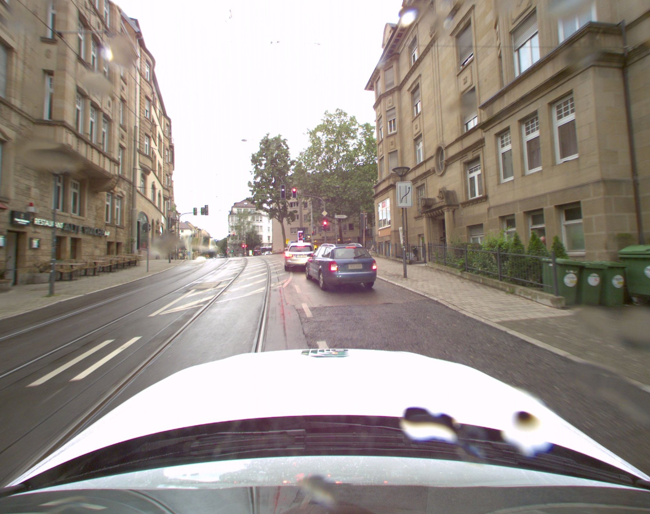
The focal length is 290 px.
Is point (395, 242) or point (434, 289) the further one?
point (395, 242)

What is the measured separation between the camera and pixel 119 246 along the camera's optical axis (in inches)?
788

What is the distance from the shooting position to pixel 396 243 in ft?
68.4

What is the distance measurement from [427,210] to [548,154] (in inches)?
312

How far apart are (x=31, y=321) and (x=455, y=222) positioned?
16205 millimetres

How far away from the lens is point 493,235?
9.38 m

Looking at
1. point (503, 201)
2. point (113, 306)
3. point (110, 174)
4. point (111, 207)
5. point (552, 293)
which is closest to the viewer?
point (552, 293)

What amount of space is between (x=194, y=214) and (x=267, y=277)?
89.3 feet

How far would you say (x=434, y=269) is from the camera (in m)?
13.3

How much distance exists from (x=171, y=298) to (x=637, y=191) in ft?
42.3

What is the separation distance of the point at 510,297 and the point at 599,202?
3.48 m

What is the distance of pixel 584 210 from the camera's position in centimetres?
791

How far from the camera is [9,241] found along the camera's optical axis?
1098cm

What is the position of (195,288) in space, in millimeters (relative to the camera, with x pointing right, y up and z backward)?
(-4459, -1043, -9955)

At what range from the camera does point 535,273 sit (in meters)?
7.61

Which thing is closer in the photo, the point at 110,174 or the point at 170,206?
the point at 110,174

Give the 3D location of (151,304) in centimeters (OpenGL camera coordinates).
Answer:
(-452, -121, -754)

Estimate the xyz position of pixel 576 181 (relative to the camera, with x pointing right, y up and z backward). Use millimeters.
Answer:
(7064, 2123, -8120)

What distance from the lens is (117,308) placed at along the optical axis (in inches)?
287

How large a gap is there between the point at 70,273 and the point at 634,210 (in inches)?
788

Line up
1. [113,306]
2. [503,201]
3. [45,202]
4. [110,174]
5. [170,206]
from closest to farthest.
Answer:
1. [113,306]
2. [503,201]
3. [45,202]
4. [110,174]
5. [170,206]

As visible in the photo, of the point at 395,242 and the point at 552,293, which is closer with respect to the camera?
the point at 552,293

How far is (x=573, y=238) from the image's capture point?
860cm
